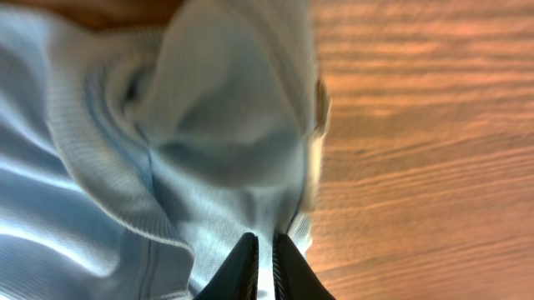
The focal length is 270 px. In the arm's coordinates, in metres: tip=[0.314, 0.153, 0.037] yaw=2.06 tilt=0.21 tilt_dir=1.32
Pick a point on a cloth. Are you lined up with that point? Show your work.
Cloth: at (158, 124)
Where the gripper would land: (253, 190)
Error right in the picture ≈ -0.035 m
Error up in the picture ≈ 0.032 m
Picture right, in the arm's axes = (cos(yaw), sin(yaw)) = (cos(2.06), sin(2.06)) = (-0.470, 0.883)
Picture up, in the arm's axes = (-sin(yaw), cos(yaw)) = (-0.883, -0.470)
Move = error right * picture right + error up * picture up = -0.035 * (-0.470, 0.883) + 0.032 * (-0.883, -0.470) = (-0.012, -0.046) m
Target = tip + move = (0.314, 0.153) + (-0.012, -0.046) = (0.302, 0.107) m
Length of the move = sqrt((-0.012)^2 + (-0.046)^2) = 0.048 m
Lined up (within 0.02 m)? 0.048 >= 0.02, so no
